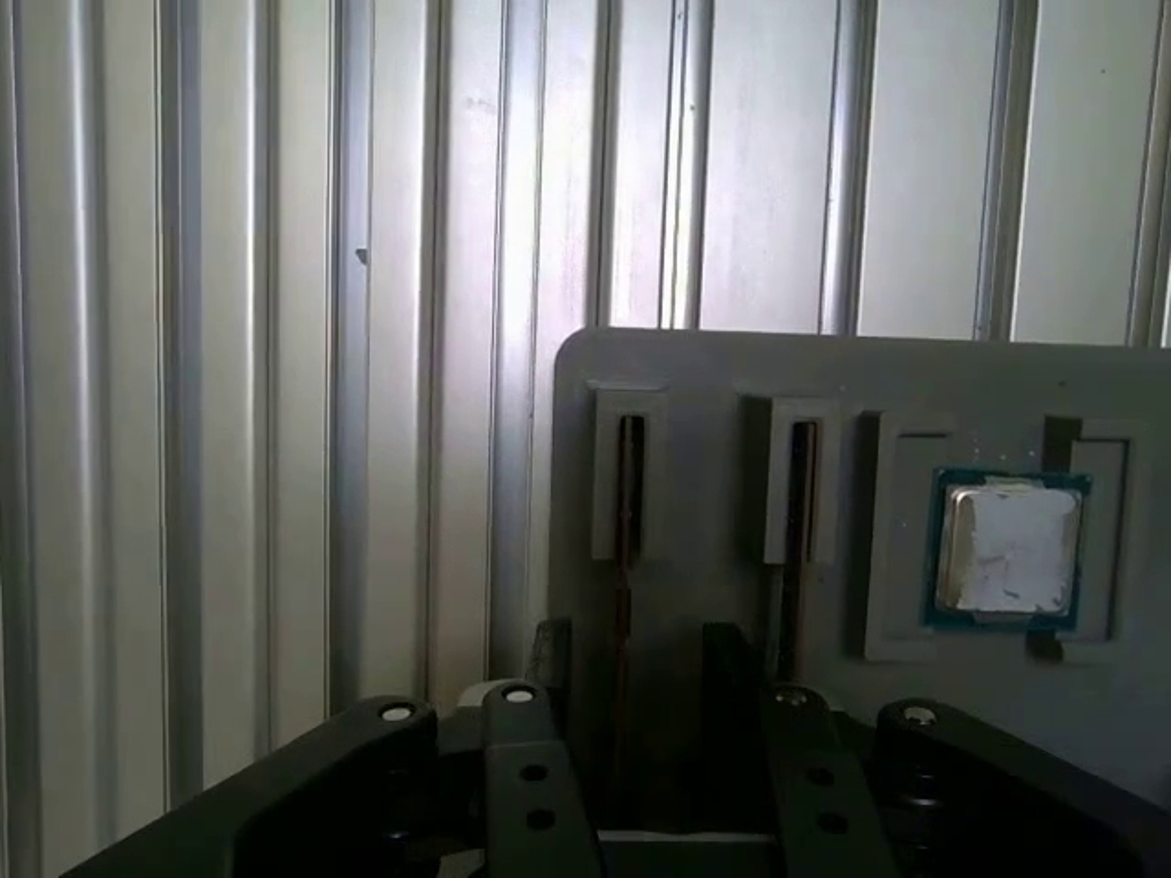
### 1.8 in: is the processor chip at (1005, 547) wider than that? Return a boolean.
False

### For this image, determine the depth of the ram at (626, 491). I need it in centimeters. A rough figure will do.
About 15 cm

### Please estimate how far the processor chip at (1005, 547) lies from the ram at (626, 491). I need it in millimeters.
About 89 mm

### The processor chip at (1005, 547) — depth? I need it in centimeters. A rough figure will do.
About 16 cm

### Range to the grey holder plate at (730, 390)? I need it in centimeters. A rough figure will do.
About 17 cm

